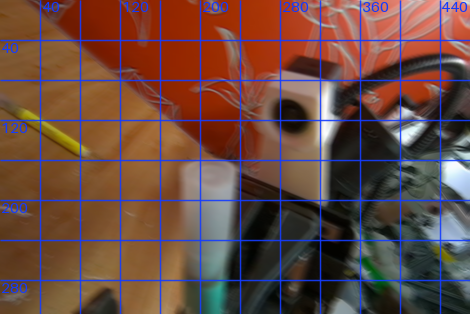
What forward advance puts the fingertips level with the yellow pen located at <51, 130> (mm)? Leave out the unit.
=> 299
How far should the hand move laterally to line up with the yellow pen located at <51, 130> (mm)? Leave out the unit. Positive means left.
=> 281
